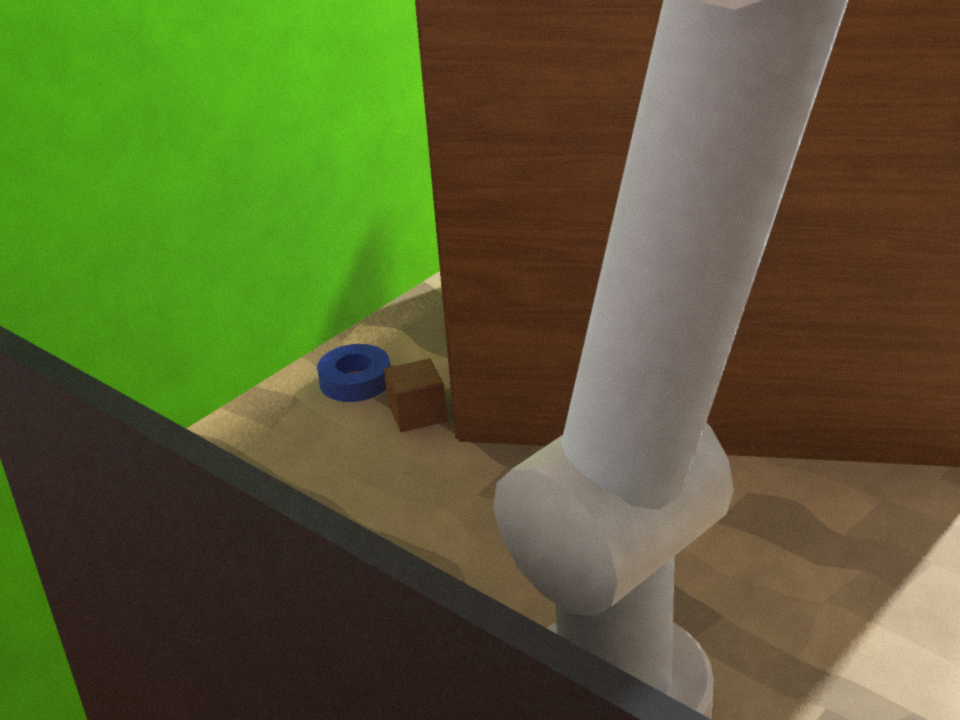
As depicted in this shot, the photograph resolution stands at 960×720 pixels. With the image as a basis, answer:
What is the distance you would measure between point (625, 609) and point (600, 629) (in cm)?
2.2

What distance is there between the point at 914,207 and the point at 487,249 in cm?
30.8

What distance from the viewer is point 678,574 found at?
38.07 inches

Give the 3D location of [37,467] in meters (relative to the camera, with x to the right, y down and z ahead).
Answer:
(-0.327, 0.080, 0.988)

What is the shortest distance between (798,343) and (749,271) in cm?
40.9

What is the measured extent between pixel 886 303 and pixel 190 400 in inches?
32.48

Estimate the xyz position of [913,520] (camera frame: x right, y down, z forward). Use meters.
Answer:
(0.324, 0.120, 0.999)

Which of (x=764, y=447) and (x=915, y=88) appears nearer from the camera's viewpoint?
(x=915, y=88)

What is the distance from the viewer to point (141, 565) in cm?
94.2

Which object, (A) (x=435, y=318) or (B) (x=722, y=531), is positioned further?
(A) (x=435, y=318)

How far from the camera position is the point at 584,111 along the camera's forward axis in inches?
36.71

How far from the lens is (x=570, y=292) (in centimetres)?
101.7

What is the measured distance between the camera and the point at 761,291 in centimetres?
98.9

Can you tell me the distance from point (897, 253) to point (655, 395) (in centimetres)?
37.5

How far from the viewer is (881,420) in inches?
40.75

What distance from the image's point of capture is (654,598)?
2.535 ft

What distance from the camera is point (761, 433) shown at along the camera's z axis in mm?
1061

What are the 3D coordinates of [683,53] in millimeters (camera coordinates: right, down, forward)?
(82, -124, 541)

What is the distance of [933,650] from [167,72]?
902mm

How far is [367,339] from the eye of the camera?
4.125 ft

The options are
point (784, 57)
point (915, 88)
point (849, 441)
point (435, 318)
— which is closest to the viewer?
point (784, 57)

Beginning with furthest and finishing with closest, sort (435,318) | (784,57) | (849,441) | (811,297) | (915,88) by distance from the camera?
(435,318) > (849,441) > (811,297) > (915,88) > (784,57)

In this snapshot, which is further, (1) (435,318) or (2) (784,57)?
(1) (435,318)
